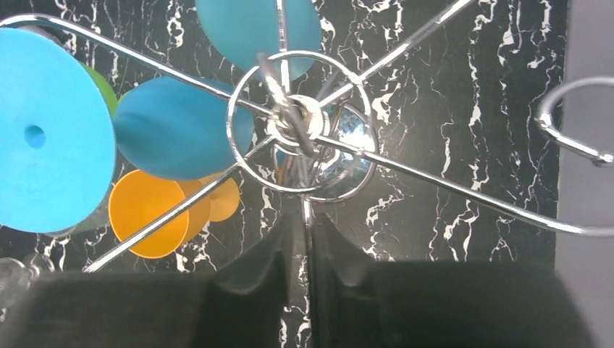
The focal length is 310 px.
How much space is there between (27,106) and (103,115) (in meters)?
0.031

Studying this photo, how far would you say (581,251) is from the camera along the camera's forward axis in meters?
0.378

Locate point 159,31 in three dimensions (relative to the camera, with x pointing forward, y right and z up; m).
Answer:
(0.458, -0.218, 0.214)

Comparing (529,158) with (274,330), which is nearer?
(274,330)

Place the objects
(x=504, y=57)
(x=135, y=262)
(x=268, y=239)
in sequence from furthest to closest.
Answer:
(x=135, y=262) > (x=504, y=57) > (x=268, y=239)

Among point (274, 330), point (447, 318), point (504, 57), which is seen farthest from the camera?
point (504, 57)

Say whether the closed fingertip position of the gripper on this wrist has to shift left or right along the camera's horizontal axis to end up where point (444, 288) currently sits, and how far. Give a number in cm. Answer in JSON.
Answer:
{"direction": "right", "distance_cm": 2.2}

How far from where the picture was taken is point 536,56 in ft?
1.352

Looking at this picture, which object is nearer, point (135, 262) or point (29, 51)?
point (29, 51)

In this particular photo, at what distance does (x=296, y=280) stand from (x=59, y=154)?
14.92 inches

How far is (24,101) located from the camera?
0.115 m

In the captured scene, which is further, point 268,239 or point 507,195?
point 507,195

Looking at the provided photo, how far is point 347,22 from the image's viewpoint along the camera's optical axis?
43.3 cm

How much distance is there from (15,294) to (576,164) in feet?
2.579

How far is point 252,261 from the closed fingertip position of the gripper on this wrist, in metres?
0.063

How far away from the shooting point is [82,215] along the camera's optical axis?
0.118 metres

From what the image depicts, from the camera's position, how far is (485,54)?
1.372 ft

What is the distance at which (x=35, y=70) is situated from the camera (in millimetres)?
112

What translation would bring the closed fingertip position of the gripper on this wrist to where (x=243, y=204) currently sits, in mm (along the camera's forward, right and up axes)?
(307, -85, -21)

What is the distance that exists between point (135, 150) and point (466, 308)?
195 millimetres

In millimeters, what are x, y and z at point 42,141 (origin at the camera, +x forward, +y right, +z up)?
(119, -102, 14)

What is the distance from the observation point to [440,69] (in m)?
0.424

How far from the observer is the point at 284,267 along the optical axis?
0.104m

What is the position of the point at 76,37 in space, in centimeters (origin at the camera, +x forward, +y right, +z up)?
(47.0, -35.0, 21.2)

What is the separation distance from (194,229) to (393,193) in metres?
0.265

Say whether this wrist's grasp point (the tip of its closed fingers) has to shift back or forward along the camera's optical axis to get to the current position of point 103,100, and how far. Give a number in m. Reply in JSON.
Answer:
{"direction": "back", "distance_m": 0.039}

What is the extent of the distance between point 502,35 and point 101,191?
1.612 feet
